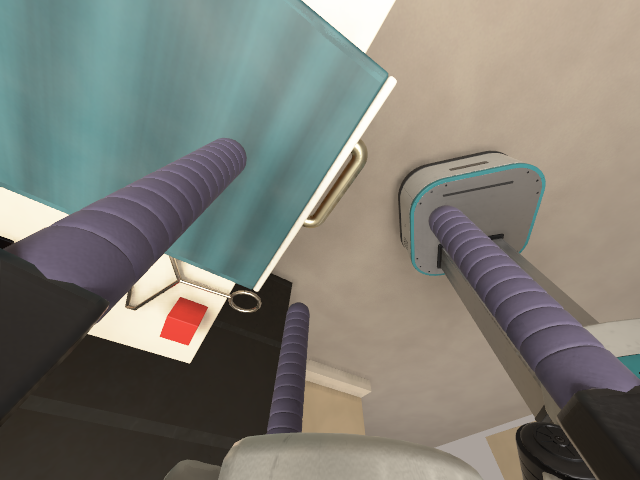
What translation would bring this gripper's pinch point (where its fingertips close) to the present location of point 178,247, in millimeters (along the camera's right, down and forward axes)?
(-123, 9, 55)

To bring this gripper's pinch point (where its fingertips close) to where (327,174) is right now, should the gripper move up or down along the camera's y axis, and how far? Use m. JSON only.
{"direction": "up", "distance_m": 0.042}

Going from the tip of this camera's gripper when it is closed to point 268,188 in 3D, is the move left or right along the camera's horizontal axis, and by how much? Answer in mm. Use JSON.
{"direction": "left", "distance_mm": 40}

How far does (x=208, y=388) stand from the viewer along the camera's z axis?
0.872 metres

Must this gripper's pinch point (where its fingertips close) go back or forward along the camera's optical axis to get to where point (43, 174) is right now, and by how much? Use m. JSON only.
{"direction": "forward", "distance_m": 0.021}

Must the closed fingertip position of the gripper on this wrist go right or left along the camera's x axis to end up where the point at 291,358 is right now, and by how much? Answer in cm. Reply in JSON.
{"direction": "left", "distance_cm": 2.0}

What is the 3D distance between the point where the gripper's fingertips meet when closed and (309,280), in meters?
1.406

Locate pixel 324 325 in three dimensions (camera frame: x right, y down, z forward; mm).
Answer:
(35, 660, 1783)

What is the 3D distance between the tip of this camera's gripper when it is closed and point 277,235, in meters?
0.060

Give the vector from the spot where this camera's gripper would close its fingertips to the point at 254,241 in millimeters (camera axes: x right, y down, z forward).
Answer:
(-57, 4, 50)

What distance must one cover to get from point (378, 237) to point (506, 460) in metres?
3.576

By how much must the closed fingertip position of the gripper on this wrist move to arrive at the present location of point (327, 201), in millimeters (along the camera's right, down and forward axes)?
(5, -40, 115)

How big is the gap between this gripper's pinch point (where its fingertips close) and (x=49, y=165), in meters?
0.196

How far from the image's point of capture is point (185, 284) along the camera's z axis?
461 mm

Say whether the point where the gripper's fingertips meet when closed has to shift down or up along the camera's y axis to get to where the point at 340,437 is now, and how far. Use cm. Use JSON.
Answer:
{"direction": "down", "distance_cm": 3.3}

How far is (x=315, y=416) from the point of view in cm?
189.7

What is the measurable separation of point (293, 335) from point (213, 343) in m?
1.033

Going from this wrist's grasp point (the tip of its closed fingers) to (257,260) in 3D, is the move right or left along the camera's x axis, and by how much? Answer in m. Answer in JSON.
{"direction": "left", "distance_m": 0.058}

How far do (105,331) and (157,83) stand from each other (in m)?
0.676

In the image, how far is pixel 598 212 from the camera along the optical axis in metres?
1.203
